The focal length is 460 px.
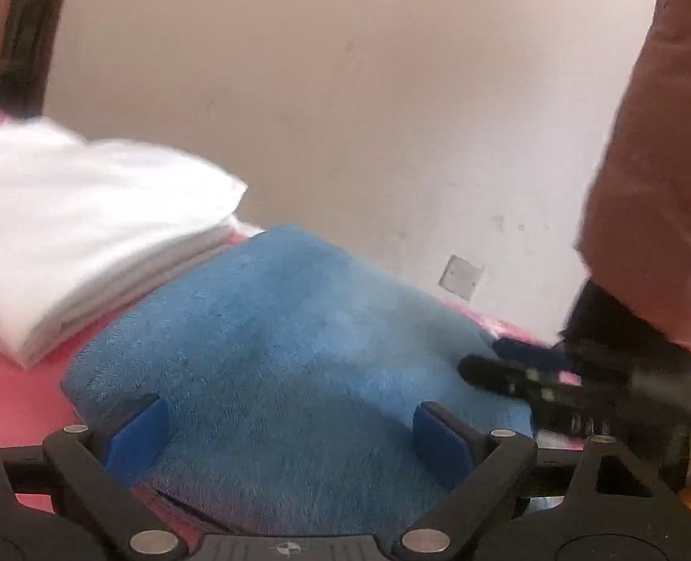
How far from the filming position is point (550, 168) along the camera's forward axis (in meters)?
0.997

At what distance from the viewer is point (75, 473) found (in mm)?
69

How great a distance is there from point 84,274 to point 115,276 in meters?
0.017

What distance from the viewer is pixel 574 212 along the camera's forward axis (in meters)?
1.004

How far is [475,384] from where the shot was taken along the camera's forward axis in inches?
8.57

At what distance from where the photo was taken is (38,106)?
1447 millimetres

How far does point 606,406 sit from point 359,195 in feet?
3.403

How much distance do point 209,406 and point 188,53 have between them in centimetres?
134.5

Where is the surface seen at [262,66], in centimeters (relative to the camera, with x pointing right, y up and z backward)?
(-21.4, 59.3, -114.4)

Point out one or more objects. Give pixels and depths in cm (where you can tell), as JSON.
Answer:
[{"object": "pink coat", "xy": [688, 143]}, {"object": "folded blue jeans", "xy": [289, 339], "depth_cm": 18.4}, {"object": "folded white garment", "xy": [43, 229]}]

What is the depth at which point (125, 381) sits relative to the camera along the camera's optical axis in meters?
0.146

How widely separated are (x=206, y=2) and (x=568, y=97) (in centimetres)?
102.7

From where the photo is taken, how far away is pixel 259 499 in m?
0.125

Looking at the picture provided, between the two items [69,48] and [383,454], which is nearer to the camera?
[383,454]

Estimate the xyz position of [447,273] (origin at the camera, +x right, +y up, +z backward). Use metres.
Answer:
(0.266, 0.019, -1.166)

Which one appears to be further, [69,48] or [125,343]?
[69,48]

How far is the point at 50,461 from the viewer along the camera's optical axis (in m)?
0.072

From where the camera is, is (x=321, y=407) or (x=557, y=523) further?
(x=321, y=407)
